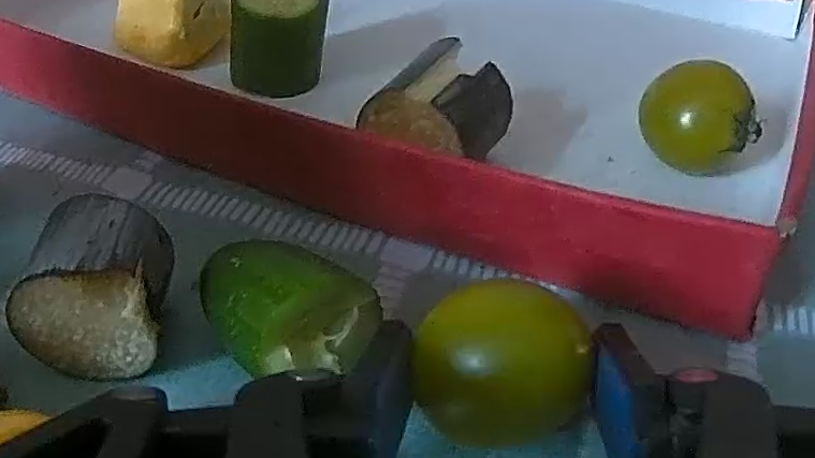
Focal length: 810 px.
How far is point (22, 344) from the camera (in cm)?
15.3
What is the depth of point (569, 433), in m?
0.162
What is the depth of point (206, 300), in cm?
16.4
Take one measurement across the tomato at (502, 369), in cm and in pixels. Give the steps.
Real size ≈ 2.9 cm
Endpoints: (502, 279), (502, 445)
Size in pixels = 445 − 279 = 166 px
